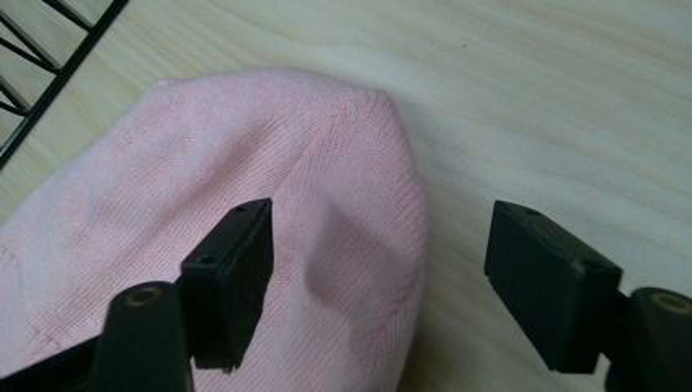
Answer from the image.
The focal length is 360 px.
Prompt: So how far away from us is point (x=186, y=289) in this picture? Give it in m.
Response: about 0.066 m

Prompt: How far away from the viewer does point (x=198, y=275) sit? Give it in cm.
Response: about 6.5 cm

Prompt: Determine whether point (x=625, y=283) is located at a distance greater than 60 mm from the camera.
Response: yep

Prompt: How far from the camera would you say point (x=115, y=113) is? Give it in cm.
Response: about 19.7 cm

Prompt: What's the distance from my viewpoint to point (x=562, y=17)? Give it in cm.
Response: about 14.1 cm

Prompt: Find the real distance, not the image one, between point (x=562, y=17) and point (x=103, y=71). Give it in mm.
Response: about 238 mm

